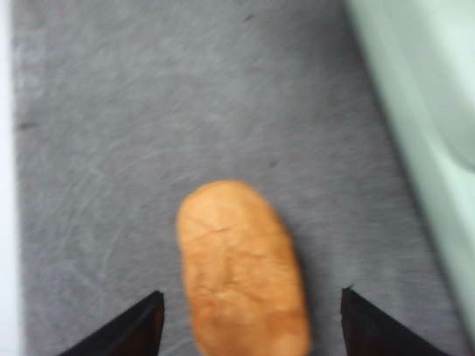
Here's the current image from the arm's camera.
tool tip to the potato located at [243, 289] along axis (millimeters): 38
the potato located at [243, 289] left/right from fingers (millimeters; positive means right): -4
